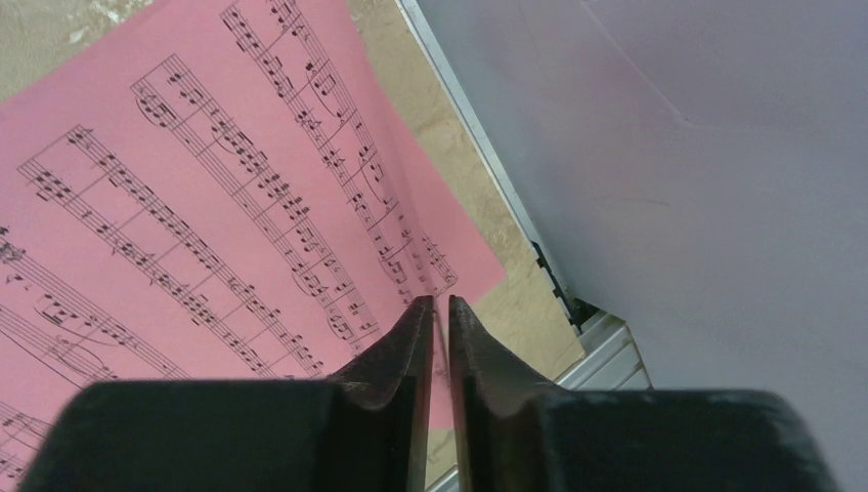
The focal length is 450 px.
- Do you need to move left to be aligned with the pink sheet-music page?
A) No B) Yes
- B) Yes
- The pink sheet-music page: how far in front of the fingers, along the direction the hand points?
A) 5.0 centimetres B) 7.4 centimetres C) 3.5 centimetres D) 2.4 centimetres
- B) 7.4 centimetres
